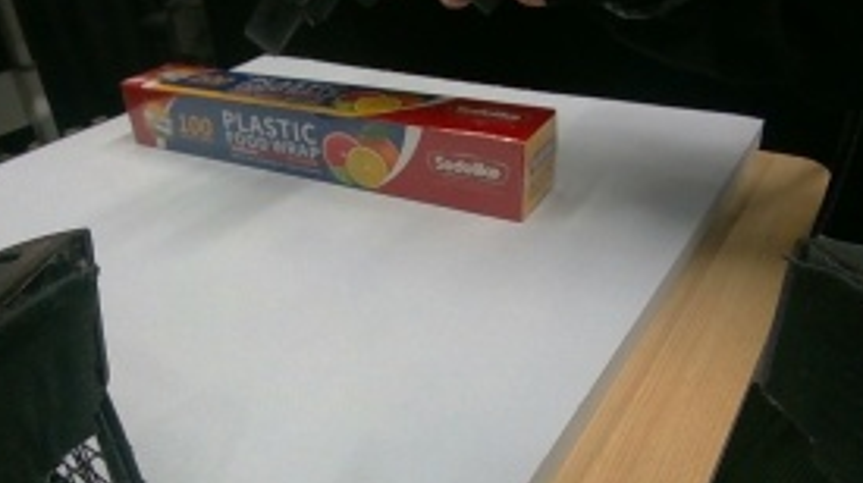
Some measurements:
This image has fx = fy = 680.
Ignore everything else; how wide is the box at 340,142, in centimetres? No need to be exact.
Maybe 6cm.
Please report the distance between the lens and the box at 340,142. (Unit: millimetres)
That's 443mm.
